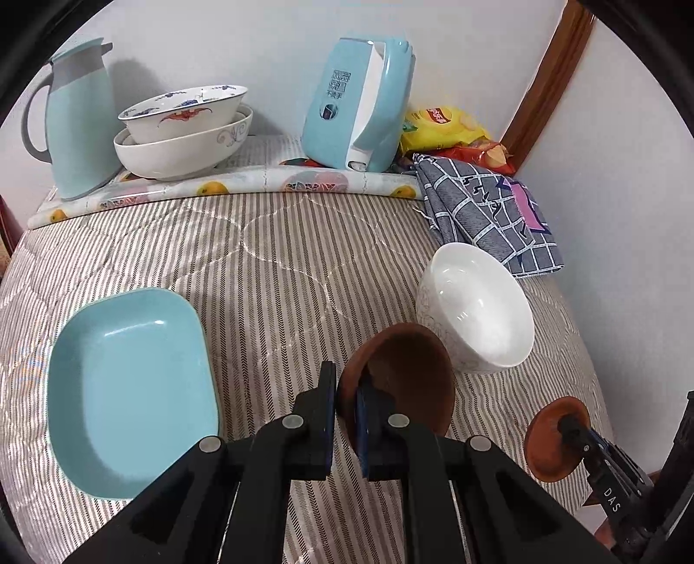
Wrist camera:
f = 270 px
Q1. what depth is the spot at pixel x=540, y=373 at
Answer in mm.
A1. About 249 millimeters

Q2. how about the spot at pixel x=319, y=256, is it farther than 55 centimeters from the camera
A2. No

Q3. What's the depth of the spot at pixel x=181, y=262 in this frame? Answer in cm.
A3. About 21.6 centimeters

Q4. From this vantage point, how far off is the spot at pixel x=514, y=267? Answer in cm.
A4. About 33.4 centimeters

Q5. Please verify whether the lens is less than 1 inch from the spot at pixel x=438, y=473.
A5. No

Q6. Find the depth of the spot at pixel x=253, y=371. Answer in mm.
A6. About 185 millimeters

